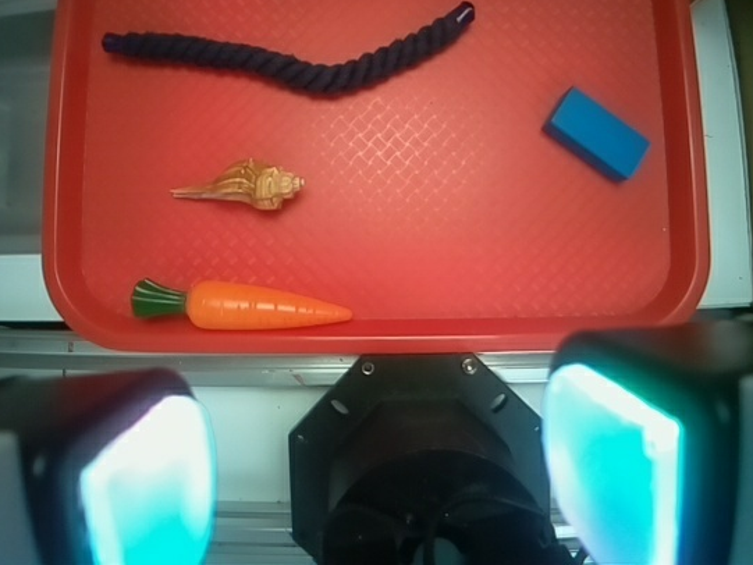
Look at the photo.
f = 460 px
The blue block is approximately 3.4 centimeters in width.
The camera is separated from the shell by 25.7 centimeters.
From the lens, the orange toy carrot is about 26.5 centimeters away.
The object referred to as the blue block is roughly 6.4 centimeters long.
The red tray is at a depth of 28.8 centimeters.
